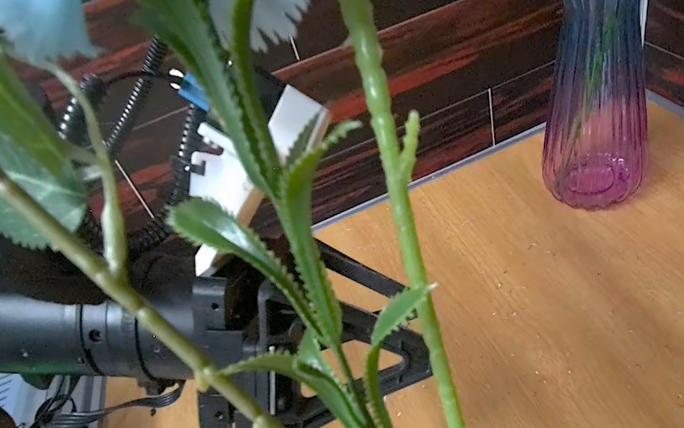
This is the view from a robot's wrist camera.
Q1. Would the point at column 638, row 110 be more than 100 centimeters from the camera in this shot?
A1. no

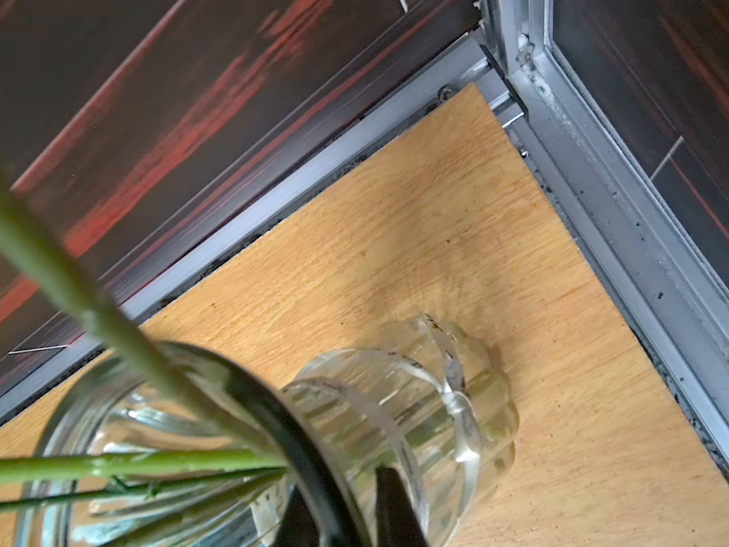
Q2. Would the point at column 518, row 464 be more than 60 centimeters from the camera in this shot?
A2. no

